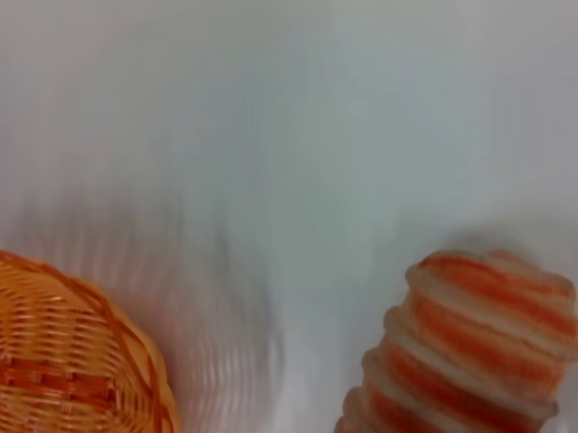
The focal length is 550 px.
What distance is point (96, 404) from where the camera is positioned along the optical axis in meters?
0.264

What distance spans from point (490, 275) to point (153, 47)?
0.635 ft

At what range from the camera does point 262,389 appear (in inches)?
9.62

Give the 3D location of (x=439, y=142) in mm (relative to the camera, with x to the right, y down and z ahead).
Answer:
(57, -30, 215)

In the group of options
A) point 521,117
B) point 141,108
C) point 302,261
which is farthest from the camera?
point 141,108

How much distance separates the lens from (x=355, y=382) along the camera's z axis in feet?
0.746

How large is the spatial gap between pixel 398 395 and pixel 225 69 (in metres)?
0.163

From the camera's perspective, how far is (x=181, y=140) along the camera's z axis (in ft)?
0.869

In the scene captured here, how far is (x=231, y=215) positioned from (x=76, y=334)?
3.88 inches

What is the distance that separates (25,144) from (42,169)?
1.9 centimetres

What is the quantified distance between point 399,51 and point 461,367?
0.125 m

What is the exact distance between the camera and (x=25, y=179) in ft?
0.999

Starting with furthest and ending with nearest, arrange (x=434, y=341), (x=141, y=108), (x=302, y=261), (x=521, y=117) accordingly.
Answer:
1. (x=141, y=108)
2. (x=302, y=261)
3. (x=521, y=117)
4. (x=434, y=341)

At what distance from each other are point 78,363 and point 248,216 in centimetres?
11.4

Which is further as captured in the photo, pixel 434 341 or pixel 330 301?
pixel 330 301

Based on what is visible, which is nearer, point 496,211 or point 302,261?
point 496,211

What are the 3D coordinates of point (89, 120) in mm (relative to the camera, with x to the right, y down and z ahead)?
(-107, -51, 288)

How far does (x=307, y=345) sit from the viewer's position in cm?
23.6

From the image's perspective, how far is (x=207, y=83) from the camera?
0.852 feet

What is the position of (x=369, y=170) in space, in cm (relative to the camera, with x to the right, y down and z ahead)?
(3.1, -1.9, 22.7)

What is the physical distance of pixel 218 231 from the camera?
0.255 m

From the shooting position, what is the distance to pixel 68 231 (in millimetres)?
291

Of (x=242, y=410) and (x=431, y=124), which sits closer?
(x=431, y=124)
